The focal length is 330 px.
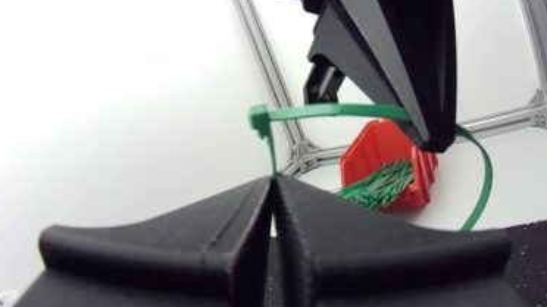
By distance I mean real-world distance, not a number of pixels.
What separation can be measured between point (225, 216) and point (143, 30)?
2.374ft

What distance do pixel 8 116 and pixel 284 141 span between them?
0.74 m

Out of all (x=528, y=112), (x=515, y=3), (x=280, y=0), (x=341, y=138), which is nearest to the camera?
(x=515, y=3)

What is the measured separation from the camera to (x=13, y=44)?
445 mm

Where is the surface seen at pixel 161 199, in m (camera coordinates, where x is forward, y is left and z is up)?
(0.671, 0.234, -0.102)

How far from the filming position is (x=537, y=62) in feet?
1.74

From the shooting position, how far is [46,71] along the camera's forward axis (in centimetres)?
49.8

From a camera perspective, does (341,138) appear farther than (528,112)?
Yes

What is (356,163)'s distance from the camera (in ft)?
2.11

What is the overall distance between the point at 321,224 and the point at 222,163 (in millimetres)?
761

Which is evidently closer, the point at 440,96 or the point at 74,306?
the point at 74,306

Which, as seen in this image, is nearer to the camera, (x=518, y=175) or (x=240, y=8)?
(x=518, y=175)

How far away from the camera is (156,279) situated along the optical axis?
0.130ft

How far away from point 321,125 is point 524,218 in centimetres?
64.7

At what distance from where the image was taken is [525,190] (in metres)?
0.43

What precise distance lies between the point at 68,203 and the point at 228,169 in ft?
1.33

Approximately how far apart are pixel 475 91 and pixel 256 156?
588 millimetres

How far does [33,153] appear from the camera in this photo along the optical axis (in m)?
0.48

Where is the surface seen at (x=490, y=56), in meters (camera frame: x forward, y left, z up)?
(0.616, -0.494, 0.197)

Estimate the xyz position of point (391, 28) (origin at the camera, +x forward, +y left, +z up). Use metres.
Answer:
(0.106, -0.042, 0.043)

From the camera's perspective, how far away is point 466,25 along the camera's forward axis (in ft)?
2.02

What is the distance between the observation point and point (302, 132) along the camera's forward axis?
1001mm

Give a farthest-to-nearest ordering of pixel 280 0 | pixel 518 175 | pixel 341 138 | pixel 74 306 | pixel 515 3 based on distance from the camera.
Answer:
pixel 341 138, pixel 280 0, pixel 515 3, pixel 518 175, pixel 74 306
